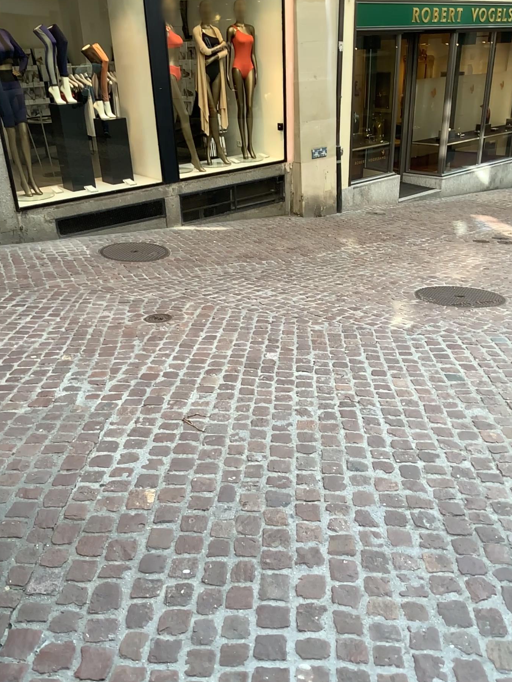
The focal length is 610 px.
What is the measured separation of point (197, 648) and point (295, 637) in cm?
28

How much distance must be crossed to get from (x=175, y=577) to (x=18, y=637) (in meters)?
0.48

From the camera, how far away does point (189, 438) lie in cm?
270

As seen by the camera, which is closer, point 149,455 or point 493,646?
point 493,646

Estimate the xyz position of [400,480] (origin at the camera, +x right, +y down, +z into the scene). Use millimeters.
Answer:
(578, 562, 2417)

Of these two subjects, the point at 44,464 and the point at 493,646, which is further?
the point at 44,464

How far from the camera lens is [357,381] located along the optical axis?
328cm

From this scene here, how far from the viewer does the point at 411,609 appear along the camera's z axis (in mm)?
1819

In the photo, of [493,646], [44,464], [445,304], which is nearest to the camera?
[493,646]

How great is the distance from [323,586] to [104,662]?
684mm

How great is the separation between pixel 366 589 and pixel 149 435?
1215mm

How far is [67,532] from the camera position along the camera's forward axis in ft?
6.99

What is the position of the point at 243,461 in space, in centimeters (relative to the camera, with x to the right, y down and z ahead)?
(-5, 51, 254)

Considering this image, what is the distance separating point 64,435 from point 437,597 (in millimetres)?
1685

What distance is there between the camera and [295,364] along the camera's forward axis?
137 inches

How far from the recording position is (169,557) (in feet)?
6.62

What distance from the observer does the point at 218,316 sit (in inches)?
169

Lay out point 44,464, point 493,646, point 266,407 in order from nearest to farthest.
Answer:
point 493,646 → point 44,464 → point 266,407

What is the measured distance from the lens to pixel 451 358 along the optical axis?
359 cm

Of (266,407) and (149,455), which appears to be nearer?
(149,455)

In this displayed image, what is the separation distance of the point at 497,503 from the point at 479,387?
1.04 metres

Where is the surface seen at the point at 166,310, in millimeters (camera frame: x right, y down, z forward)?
(-647, -221, 4396)

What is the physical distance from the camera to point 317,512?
2.23 meters
